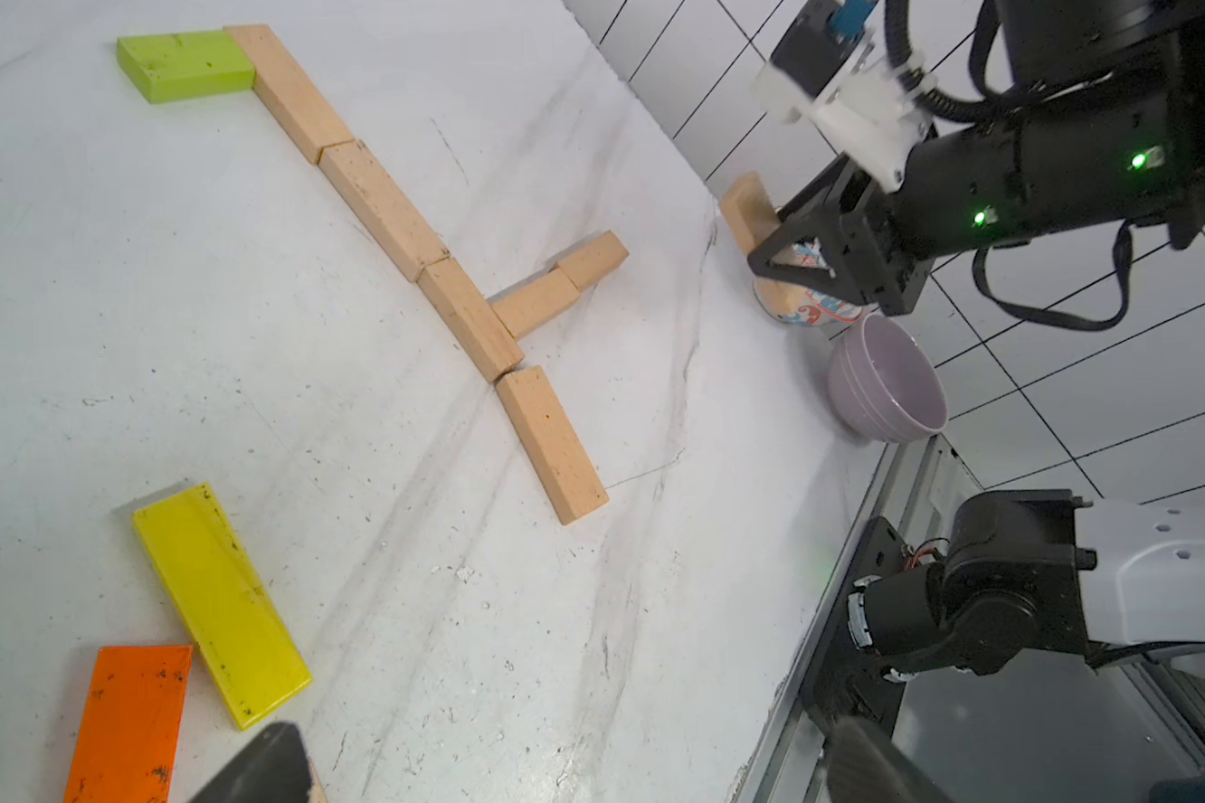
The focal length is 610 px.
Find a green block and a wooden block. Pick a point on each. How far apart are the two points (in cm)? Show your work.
Green block: pixel (184, 64), depth ≈ 33.3 cm
Wooden block: pixel (527, 395), depth ≈ 36.2 cm
Offset in the image plane ≈ 25.2 cm
Depth offset = 36.2 - 33.3 = 2.9 cm
Straight-line distance = sqrt(offset in the image plane^2 + depth offset^2) = sqrt(25.2^2 + 2.9^2) = 25.4 cm
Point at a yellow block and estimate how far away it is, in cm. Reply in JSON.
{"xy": [202, 562], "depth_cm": 23.8}
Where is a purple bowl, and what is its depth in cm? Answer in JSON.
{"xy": [907, 418], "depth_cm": 50.6}
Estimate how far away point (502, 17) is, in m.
0.56
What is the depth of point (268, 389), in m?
0.30
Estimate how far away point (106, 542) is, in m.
0.24
